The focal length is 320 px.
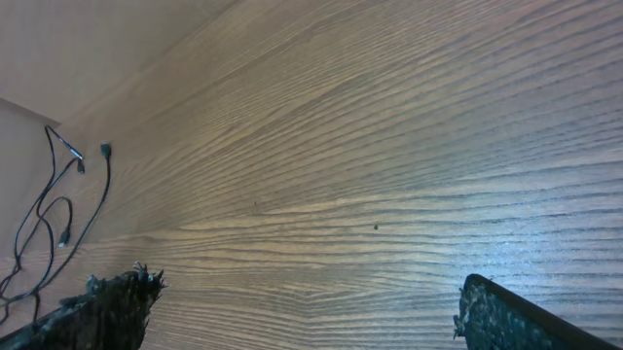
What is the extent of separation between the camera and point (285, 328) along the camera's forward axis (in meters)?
0.25

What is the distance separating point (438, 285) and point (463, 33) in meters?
0.20

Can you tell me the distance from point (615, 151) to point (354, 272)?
17.2 cm

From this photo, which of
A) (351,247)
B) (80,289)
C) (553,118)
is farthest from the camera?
(80,289)

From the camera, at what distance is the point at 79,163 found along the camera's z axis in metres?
0.69

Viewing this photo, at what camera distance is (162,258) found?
38.4cm

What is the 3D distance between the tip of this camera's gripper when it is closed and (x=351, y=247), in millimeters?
154

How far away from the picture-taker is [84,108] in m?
0.83

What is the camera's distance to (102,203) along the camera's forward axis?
1.788ft

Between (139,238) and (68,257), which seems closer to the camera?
(139,238)

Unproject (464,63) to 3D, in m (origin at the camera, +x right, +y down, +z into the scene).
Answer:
(0.121, -0.085, 0.243)

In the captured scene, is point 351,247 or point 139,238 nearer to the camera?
point 351,247

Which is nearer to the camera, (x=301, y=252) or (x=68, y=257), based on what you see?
(x=301, y=252)

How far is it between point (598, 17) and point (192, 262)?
400 millimetres

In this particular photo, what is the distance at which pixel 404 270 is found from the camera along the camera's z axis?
0.21 metres

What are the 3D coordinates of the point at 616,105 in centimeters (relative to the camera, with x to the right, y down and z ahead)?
(17.6, -3.9, 17.9)

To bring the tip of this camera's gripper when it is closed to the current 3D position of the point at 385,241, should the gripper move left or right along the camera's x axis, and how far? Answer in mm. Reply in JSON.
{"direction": "right", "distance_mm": 56}

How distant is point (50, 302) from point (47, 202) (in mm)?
306

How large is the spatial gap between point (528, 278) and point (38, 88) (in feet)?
3.35

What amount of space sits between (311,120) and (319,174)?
0.06m

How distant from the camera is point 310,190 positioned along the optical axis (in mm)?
288

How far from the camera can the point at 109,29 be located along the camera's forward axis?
58.8cm

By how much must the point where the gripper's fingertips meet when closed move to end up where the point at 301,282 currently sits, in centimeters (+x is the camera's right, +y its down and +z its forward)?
(-0.6, 5.5, 16.4)

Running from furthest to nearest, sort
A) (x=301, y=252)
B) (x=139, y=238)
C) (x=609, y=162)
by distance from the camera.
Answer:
(x=139, y=238), (x=301, y=252), (x=609, y=162)

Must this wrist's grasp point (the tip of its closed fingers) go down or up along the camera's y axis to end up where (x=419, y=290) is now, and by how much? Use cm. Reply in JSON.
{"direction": "down", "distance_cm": 4.2}

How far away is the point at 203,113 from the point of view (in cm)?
44.9

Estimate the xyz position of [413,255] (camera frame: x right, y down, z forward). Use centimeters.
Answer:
(7.1, 5.6, 21.5)
